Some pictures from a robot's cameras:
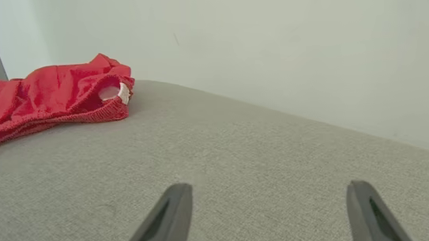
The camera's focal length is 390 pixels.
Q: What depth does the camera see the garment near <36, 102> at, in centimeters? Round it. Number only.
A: 51
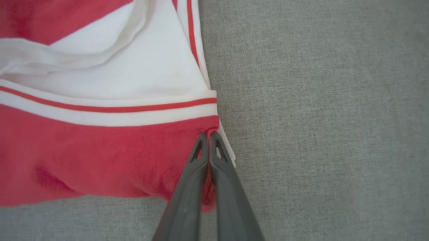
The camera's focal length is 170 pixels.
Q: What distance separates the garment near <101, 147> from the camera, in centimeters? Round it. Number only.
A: 11
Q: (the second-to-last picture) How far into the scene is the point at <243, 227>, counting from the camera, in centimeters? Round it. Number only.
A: 27
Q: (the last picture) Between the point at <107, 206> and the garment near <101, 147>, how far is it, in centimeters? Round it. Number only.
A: 4
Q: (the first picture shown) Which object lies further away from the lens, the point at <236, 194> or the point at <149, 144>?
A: point at <149, 144>
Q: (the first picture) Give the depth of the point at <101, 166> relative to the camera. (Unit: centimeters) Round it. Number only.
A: 38
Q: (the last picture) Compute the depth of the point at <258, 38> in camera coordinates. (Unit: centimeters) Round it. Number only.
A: 12
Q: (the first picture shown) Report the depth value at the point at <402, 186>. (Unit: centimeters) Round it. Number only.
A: 30
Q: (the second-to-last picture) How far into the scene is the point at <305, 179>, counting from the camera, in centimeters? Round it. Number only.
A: 32
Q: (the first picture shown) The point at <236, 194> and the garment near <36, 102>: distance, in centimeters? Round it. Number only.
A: 31
